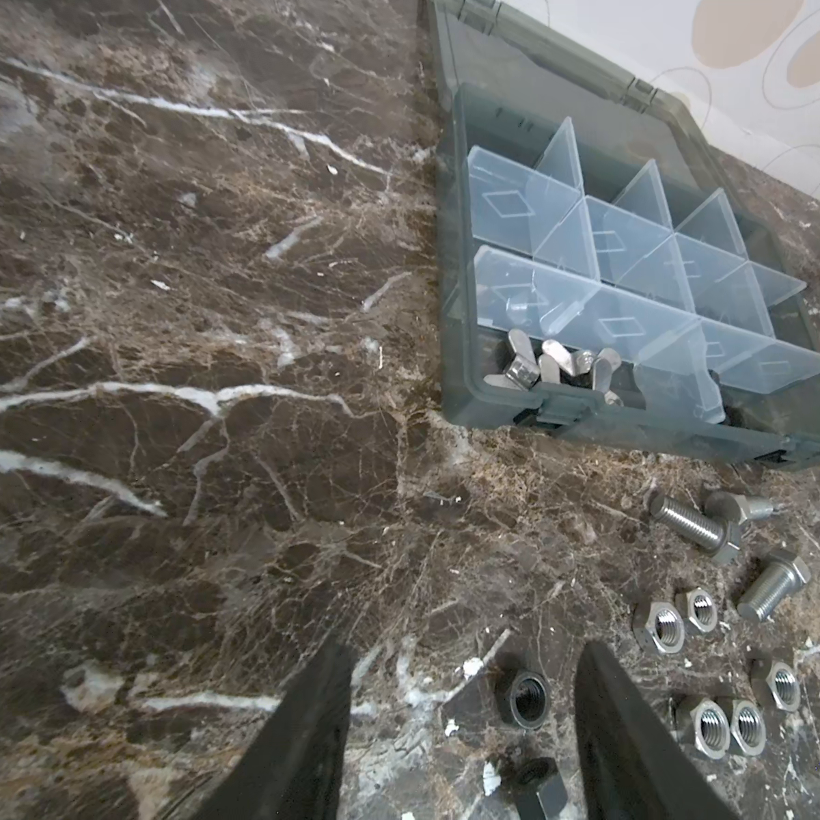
With the gripper held fixed, is a leftward move what the silver nut seen at column 659, row 624 needs to line up with it? Answer: yes
On the image's horizontal axis, does the silver screw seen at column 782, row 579 fall left or right of the black nut seen at column 523, row 687? Answer: right
